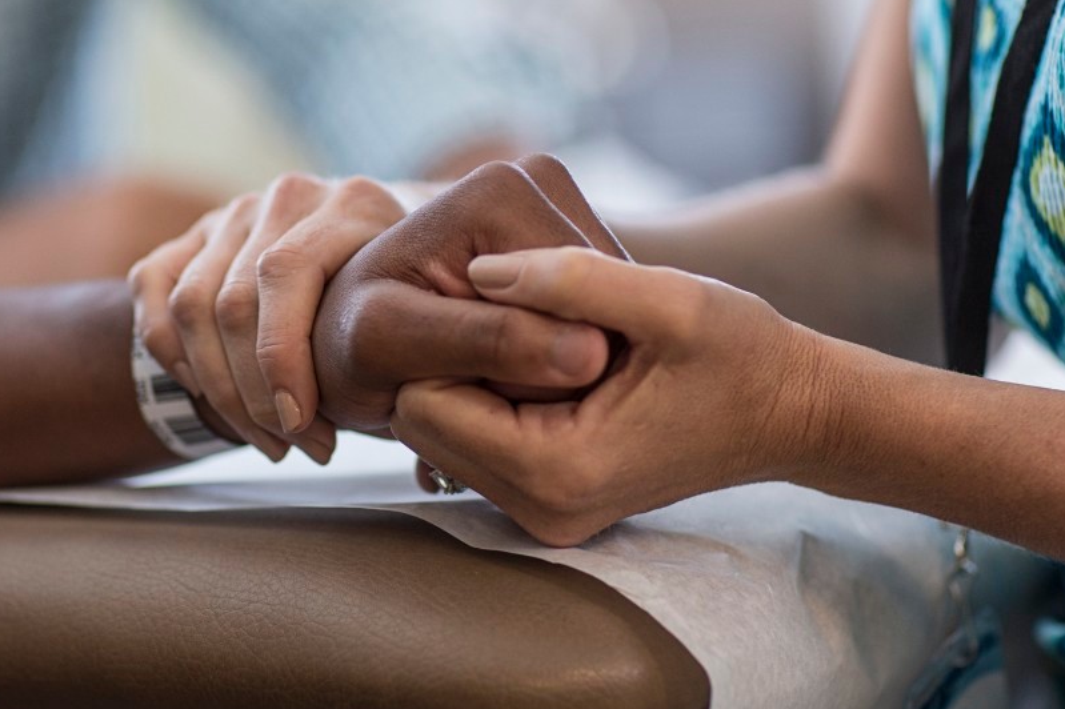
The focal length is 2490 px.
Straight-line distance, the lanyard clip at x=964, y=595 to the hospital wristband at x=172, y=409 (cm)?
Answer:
24.8 cm
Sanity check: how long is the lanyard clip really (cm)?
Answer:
4.1 cm
